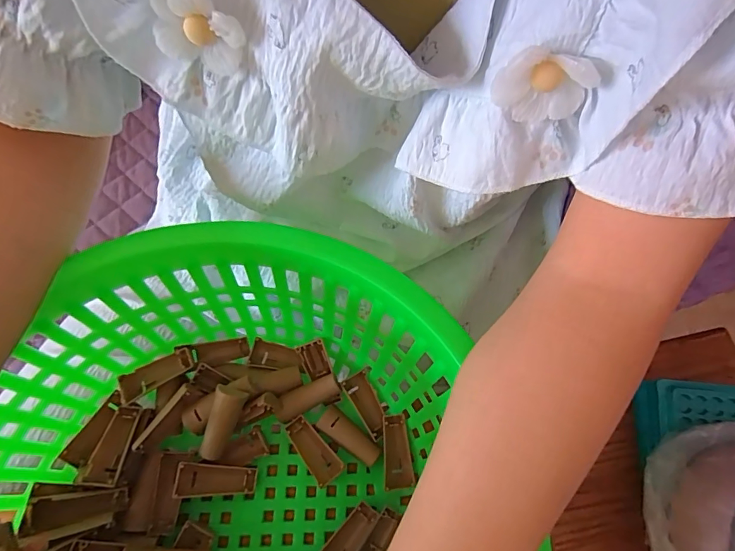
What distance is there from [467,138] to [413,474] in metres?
0.228

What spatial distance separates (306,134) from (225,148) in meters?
0.068

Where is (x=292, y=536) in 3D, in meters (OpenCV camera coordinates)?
(-0.049, 0.178, 0.297)

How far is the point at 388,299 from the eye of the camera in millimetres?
253

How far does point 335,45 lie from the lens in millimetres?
182

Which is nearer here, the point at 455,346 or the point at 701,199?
the point at 701,199

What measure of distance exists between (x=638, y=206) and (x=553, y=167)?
0.154 feet

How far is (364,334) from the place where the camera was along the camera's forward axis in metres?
0.295

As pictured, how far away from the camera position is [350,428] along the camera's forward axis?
1.024 feet

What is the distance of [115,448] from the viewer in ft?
0.989

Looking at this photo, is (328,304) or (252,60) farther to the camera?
(328,304)

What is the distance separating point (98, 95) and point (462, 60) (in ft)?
0.636

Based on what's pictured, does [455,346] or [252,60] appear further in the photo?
[455,346]

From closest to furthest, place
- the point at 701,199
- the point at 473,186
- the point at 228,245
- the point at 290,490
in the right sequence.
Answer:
1. the point at 701,199
2. the point at 473,186
3. the point at 228,245
4. the point at 290,490

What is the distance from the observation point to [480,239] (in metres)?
0.328

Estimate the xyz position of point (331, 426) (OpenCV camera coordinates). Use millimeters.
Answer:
(-24, 109, 311)

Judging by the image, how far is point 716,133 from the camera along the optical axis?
152 millimetres

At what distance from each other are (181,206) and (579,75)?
31.7cm

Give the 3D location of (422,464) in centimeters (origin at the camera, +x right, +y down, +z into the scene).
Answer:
(4.0, 13.4, 29.9)

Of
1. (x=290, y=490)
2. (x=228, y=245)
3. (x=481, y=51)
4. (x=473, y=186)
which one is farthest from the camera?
(x=290, y=490)

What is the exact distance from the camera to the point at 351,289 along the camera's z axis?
26.7cm

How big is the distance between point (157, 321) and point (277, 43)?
0.203 metres

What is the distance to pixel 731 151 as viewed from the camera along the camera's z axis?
0.151 metres
